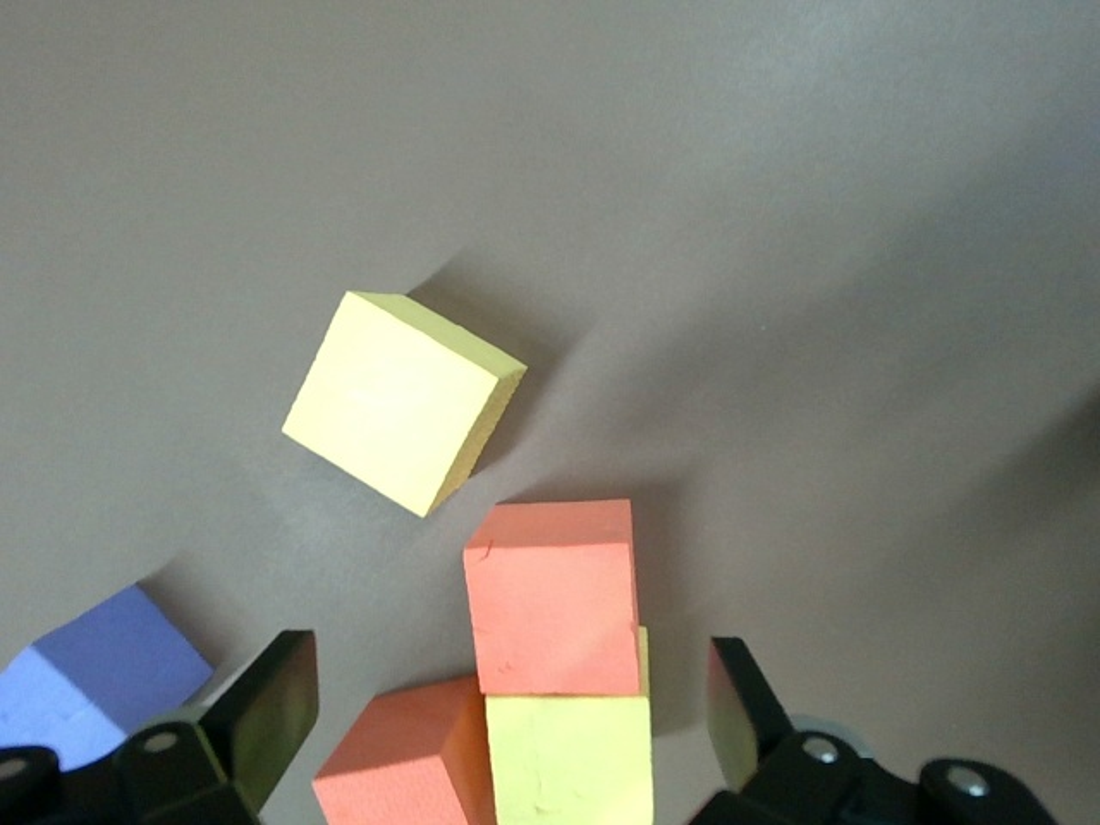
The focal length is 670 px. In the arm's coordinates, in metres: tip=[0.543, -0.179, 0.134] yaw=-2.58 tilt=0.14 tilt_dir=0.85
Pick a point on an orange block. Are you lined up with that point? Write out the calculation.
Orange block: pixel (547, 566)
Where the gripper would land: (558, 557)
Gap right in the image ~ -0.004 m
Gap up in the image ~ -0.004 m
Image right, in the arm's axes = (cos(yaw), sin(yaw)) = (cos(-2.58), sin(-2.58)) = (-0.846, -0.533)
Image up, in the arm's axes = (-sin(yaw), cos(yaw)) = (0.533, -0.846)
Move = gap right * image right + gap up * image up = -0.004 * (-0.846, -0.533) + (-0.004) * (0.533, -0.846) = (0.001, 0.006) m
Target = tip + move = (0.543, -0.179) + (0.001, 0.006) = (0.544, -0.173) m
Distance to move = sqrt(0.001**2 + 0.006**2) = 0.006 m
Lined up (within 0.02 m)? 0.006 < 0.02, so yes
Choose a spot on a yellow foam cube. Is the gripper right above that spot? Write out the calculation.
Yellow foam cube: pixel (571, 757)
Where the gripper would land: (558, 557)
Gap right in the image ~ 0.004 m
Gap up in the image ~ -0.083 m
Image right, in the arm's axes = (cos(yaw), sin(yaw)) = (cos(-2.58), sin(-2.58)) = (-0.846, -0.533)
Image up, in the arm's axes = (-sin(yaw), cos(yaw)) = (0.533, -0.846)
Move = gap right * image right + gap up * image up = 0.004 * (-0.846, -0.533) + (-0.083) * (0.533, -0.846) = (-0.048, 0.068) m
Target = tip + move = (0.543, -0.179) + (-0.048, 0.068) = (0.495, -0.111) m
Distance to move = sqrt((-0.048)**2 + 0.068**2) = 0.083 m
Lined up (within 0.02 m)? 0.083 >= 0.02, so no
